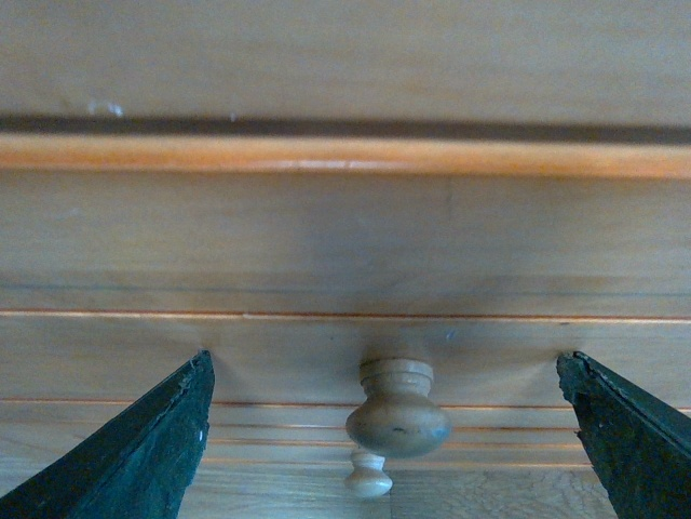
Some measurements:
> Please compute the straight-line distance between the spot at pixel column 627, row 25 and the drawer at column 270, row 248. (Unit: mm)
49
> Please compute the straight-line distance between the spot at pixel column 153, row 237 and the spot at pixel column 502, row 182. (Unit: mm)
48
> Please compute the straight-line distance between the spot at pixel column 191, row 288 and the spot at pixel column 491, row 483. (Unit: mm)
414
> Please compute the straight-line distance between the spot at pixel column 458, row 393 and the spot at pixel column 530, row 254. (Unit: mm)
67
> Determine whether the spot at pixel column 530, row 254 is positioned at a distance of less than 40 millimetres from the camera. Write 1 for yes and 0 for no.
0
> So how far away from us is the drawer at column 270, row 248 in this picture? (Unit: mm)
62
